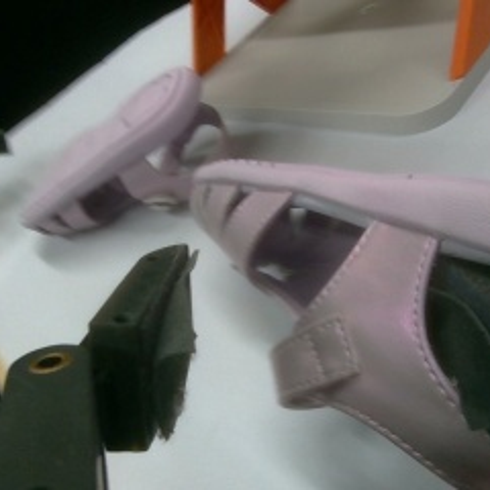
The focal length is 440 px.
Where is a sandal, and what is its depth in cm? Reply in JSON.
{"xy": [103, 178], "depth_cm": 25.4}
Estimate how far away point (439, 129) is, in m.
0.225
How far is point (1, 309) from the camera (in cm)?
29.7
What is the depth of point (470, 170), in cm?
19.9
